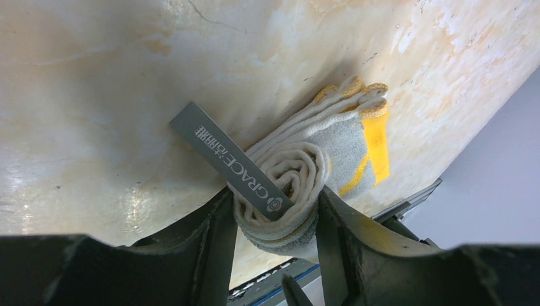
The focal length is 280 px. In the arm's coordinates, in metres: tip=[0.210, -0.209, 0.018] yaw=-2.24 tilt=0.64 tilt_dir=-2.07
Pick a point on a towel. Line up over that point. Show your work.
Towel: pixel (323, 149)
Where the gripper would land: (260, 173)
Gap right in the image ≈ 0.022 m
Gap up in the image ≈ 0.025 m
Image right, in the arm's axes = (cos(yaw), sin(yaw)) = (cos(-2.24), sin(-2.24)) = (-0.620, -0.784)
Image up, in the arm's axes = (-sin(yaw), cos(yaw)) = (0.784, -0.620)
Move = gap right × image right + gap up × image up = 0.022 × (-0.620, -0.784) + 0.025 × (0.784, -0.620) = (0.006, -0.033) m
Goal = tip + move = (0.210, -0.209) + (0.006, -0.033) = (0.216, -0.242) m
Distance to move = √(0.006² + (-0.033)²) = 0.034 m
Already lined up (within 0.02 m)? 0.034 ≥ 0.02, so no
